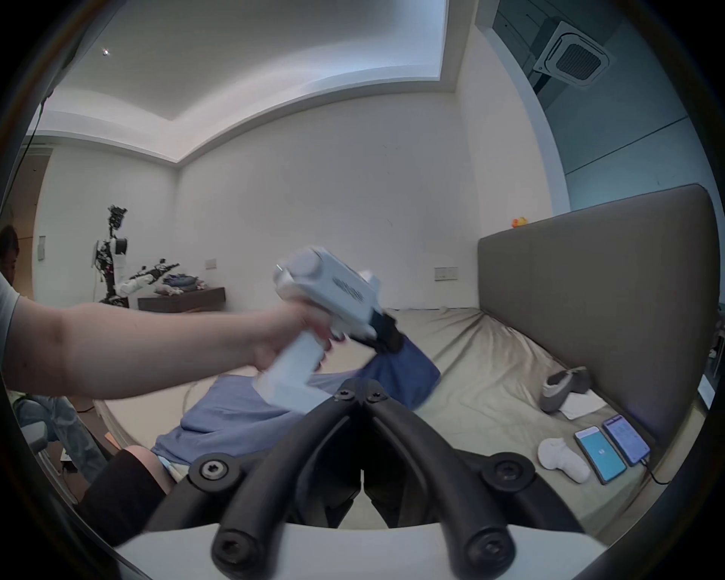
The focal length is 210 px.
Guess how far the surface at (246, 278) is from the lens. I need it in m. 1.774 m
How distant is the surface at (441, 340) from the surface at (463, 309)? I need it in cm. 62.3 cm
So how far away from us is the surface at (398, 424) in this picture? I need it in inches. 2.7 in
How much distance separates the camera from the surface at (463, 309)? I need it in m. 1.394 m
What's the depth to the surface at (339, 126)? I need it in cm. 144.9 cm
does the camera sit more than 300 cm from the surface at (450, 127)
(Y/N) N
